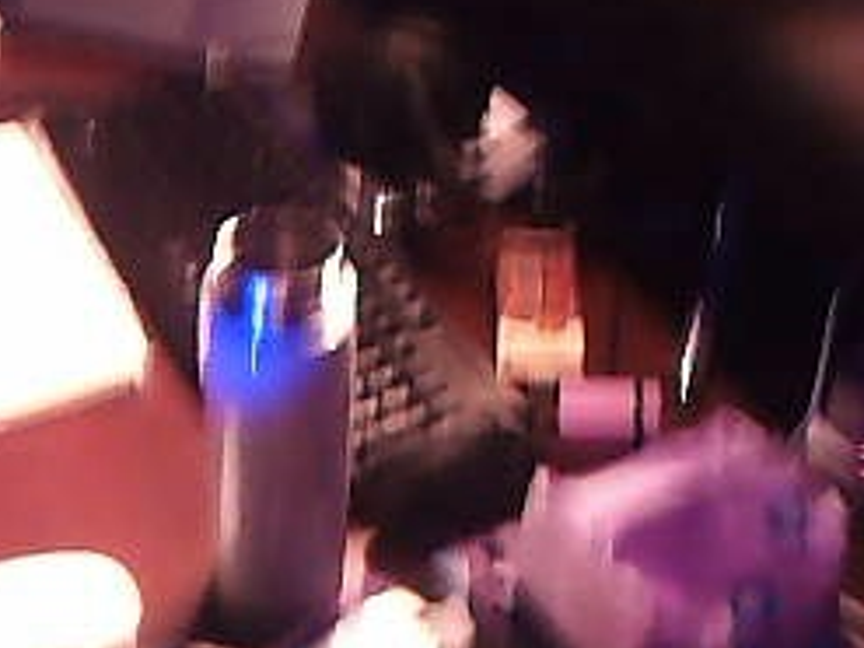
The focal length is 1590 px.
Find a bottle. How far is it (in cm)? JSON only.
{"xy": [274, 313], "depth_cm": 66.6}
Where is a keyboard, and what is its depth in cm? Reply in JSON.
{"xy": [183, 155], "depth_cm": 106.7}
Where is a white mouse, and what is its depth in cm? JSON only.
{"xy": [57, 611], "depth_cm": 75.9}
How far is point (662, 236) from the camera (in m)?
1.053
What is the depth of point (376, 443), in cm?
84.1
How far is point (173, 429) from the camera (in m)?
0.892
